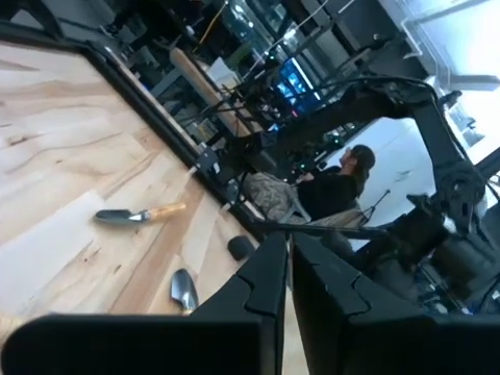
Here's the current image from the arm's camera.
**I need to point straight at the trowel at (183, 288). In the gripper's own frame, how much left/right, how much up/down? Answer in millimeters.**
101 millimetres to the left, 192 millimetres down

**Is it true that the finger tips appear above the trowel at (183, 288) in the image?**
Yes

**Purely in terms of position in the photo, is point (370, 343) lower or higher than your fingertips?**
Lower

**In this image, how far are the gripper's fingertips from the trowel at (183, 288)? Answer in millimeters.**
Approximately 326 millimetres

